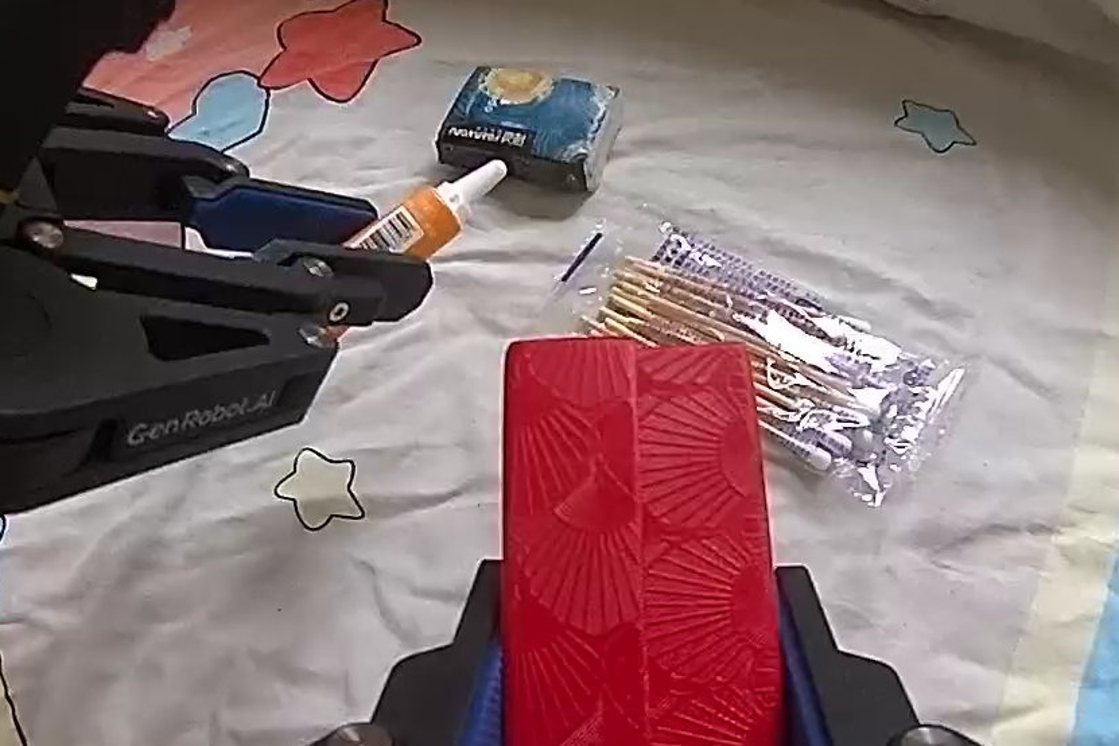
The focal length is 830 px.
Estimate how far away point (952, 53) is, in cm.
34.9
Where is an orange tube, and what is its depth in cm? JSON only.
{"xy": [423, 218], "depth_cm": 20.5}
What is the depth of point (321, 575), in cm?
24.6
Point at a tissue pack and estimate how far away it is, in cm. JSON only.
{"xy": [525, 128], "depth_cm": 30.1}
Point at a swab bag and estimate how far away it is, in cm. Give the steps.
Pixel: (853, 391)
Edges: (565, 271), (928, 452)
Size in the image = sqrt((928 - 565)^2 + (452 - 271)^2) = 406 px
Real size: about 14.1 cm
Distance from the camera = focal length * real size / size in the image = 830 * 14.1 / 406 = 28.8 cm
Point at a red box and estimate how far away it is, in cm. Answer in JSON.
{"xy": [641, 602], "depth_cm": 9.9}
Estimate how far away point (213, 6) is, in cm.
38.8
